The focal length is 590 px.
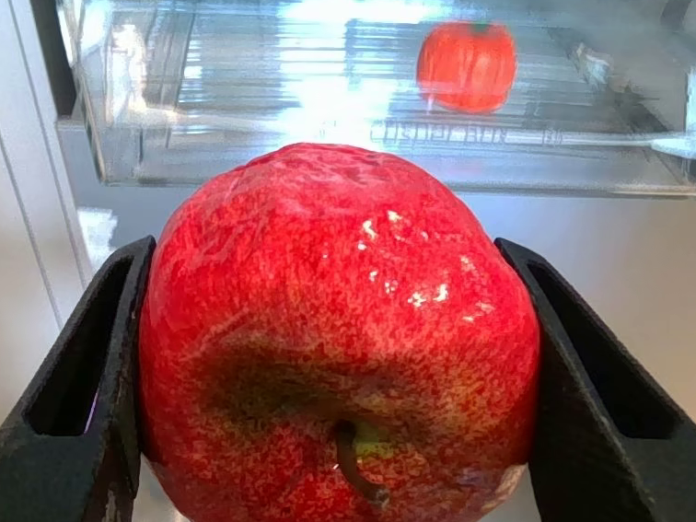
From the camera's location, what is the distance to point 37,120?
2.032 ft

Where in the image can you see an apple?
[331,331]

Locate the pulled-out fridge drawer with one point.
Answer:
[404,116]

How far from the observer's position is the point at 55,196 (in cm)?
68.6

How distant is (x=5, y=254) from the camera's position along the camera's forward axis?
73.6 centimetres

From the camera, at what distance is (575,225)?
28.15 inches

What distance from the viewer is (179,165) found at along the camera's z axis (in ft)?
1.338

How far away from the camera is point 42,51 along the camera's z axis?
1.882ft

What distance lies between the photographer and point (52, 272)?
0.766 meters

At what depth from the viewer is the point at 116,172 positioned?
39.3 centimetres
